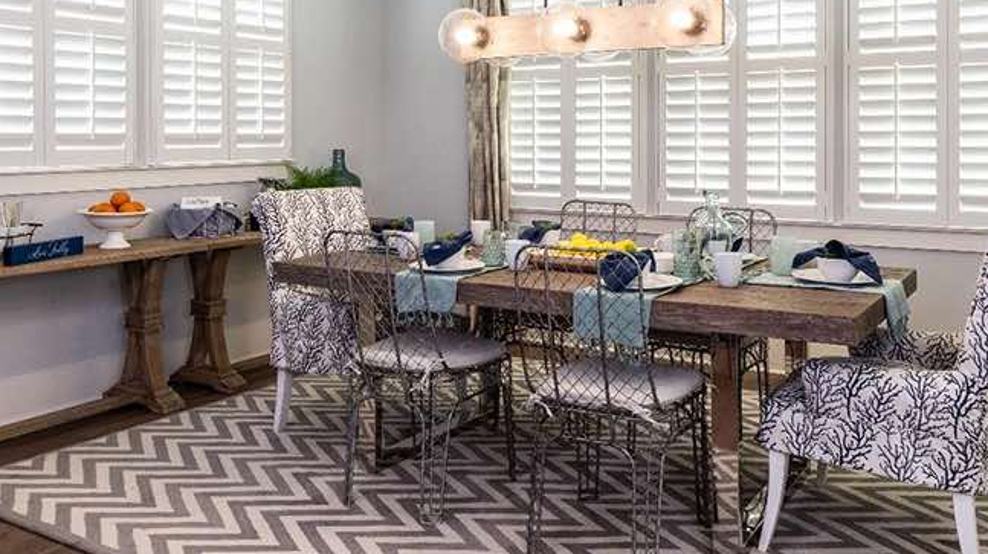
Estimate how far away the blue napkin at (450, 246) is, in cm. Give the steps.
Endpoints: (422, 258), (472, 238)
Physical size: about 19.9 cm
Size in the image = sqrt((472 - 422)^2 + (258 - 238)^2) = 54 px
Focal length: about 950 px
Distance = focal length * physical size / size in the image = 950 * 19.9 / 54 = 350.1 cm
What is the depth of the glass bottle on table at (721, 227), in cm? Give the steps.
Endpoints: (711, 191), (711, 256)
Physical size: about 24.3 cm
Size in the image = 256 - 191 = 65 px
Distance = focal length * physical size / size in the image = 950 * 24.3 / 65 = 355.2 cm
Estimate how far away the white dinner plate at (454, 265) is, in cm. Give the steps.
Endpoints: (425, 266), (485, 264)
Physical size: about 22.0 cm
Size in the image = sqrt((485 - 425)^2 + (266 - 264)^2) = 60 px
Distance = focal length * physical size / size in the image = 950 * 22.0 / 60 = 348.3 cm
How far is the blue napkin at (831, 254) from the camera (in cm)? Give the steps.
Endpoints: (792, 259), (882, 275)
Physical size: about 30.5 cm
Size in the image = sqrt((882 - 792)^2 + (275 - 259)^2) = 91 px
Distance = focal length * physical size / size in the image = 950 * 30.5 / 91 = 318.4 cm
